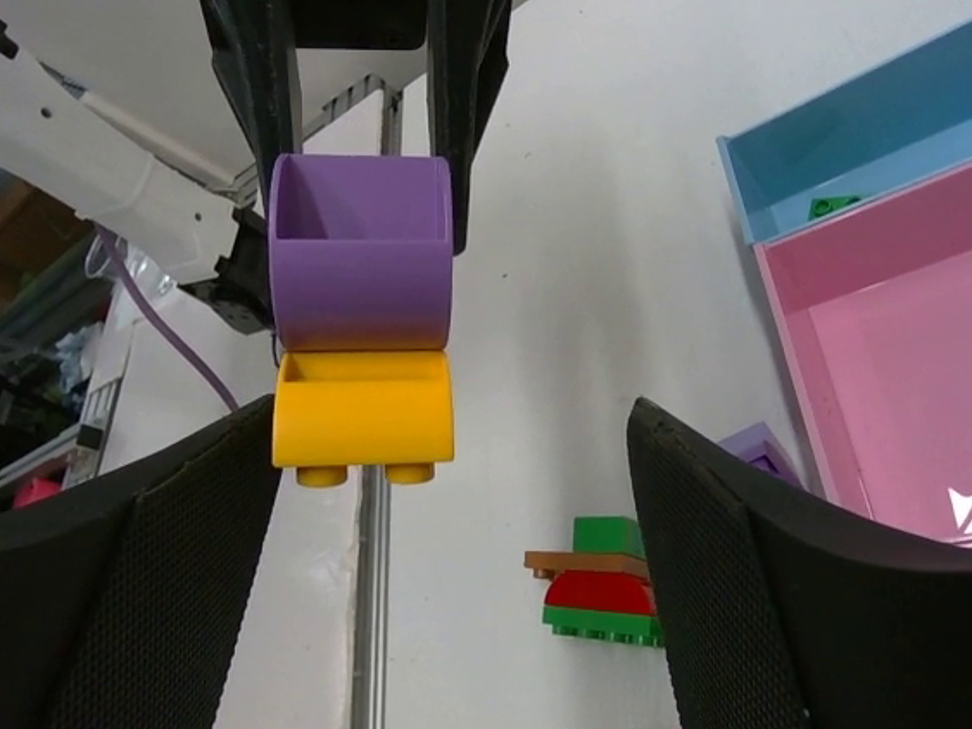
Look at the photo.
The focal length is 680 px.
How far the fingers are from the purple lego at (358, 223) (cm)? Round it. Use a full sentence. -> The gap from the gripper tips to the purple lego at (358, 223) is around 5 cm.
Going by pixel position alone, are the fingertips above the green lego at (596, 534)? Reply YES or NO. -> YES.
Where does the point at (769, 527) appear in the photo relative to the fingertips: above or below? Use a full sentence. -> The point at (769, 527) appears below the fingertips in the photo.
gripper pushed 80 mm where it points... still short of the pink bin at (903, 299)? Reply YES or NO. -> YES
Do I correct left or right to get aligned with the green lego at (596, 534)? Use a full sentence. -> To reach the green lego at (596, 534), the hand has to go right.
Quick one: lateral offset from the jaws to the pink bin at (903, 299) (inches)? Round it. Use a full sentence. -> The side offset from the fingertips to the pink bin at (903, 299) works out to 9 in right.
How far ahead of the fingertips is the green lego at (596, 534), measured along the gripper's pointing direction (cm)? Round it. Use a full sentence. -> Depth-wise, along the approach, the green lego at (596, 534) lies in front of the fingers by 7 cm.
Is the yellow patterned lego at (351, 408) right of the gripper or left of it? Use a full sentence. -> Measured against the claw, the yellow patterned lego at (351, 408) lies left.
